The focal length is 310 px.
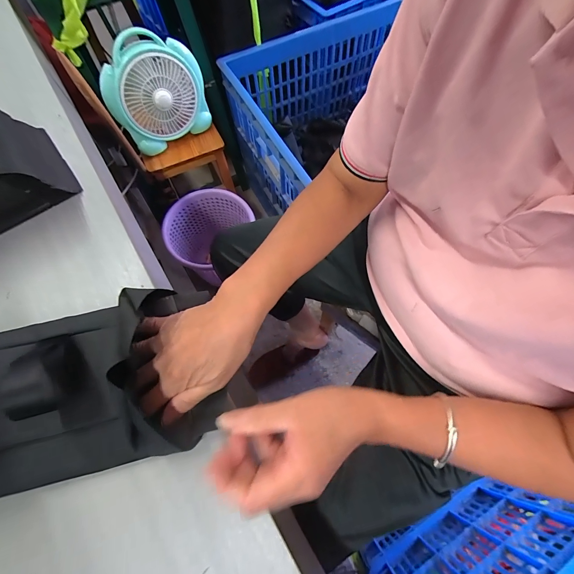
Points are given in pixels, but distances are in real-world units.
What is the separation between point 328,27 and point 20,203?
3.468ft

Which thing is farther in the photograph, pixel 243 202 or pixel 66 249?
pixel 243 202

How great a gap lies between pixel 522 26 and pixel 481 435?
0.298 meters

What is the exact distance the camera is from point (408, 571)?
0.546 metres

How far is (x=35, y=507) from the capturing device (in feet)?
0.869

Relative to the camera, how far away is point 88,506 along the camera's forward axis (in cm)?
27.0

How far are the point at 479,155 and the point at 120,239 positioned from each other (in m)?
0.390

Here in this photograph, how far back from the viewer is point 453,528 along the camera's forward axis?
1.836ft

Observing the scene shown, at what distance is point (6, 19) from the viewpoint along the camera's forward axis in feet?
2.319

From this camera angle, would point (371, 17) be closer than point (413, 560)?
No

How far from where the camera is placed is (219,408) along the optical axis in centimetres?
29.7

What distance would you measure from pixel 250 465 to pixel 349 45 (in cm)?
130.0

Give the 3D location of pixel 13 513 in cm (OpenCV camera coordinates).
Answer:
(-23.4, 19.4, 26.2)

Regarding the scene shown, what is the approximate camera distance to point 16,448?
26.3 cm

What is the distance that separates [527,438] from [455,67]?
30.3cm

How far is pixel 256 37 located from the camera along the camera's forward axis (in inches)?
41.73

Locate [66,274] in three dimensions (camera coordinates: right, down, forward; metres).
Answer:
(-0.267, -0.015, 0.370)

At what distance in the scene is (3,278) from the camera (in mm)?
360

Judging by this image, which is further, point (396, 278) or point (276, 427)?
point (396, 278)

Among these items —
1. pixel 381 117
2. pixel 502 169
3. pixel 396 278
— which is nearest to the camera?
pixel 502 169

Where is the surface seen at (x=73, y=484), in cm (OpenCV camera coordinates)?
(-18.8, 17.4, 27.0)

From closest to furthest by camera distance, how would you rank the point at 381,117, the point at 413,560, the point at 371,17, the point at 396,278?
the point at 381,117 < the point at 396,278 < the point at 413,560 < the point at 371,17

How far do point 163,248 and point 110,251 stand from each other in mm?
560
